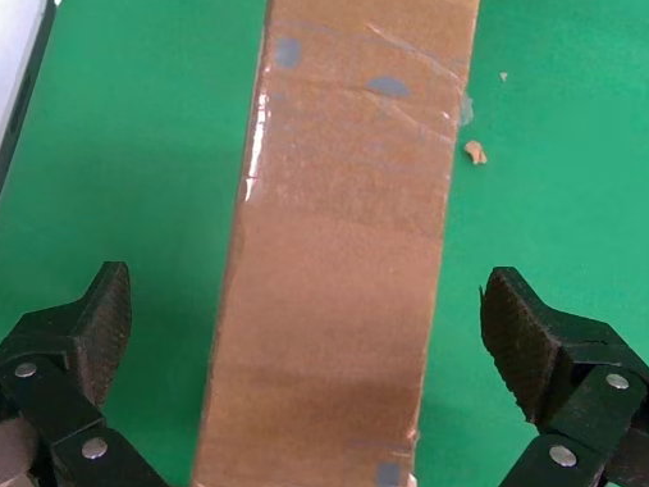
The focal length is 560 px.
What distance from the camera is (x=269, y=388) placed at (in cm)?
14.5

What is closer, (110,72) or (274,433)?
(274,433)

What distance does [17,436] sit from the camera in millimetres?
92

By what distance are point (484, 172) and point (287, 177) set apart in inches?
10.66

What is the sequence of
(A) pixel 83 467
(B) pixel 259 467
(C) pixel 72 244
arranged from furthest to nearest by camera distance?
(C) pixel 72 244 > (B) pixel 259 467 > (A) pixel 83 467

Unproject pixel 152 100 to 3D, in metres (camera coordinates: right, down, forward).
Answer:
(-0.120, -0.100, 0.382)

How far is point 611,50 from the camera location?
1.314ft

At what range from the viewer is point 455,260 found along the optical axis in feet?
1.261

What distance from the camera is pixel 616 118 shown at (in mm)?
397

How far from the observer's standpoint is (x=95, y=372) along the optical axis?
0.116 meters

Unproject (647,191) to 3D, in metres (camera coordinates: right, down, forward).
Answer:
(0.216, -0.035, 0.394)

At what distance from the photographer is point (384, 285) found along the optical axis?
0.148 m

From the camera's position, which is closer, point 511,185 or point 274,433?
point 274,433

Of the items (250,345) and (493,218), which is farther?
(493,218)

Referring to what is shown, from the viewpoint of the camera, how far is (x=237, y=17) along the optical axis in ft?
1.274

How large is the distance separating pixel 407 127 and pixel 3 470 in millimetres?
120

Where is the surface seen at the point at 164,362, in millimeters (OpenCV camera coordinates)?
(-109, 80, 370)

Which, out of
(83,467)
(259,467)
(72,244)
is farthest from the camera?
(72,244)

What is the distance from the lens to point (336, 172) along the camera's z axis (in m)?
0.149

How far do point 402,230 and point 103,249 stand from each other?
0.284 m

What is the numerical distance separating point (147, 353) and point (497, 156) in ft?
0.893

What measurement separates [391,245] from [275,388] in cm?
4.8

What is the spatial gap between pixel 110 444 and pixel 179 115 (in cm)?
33.2
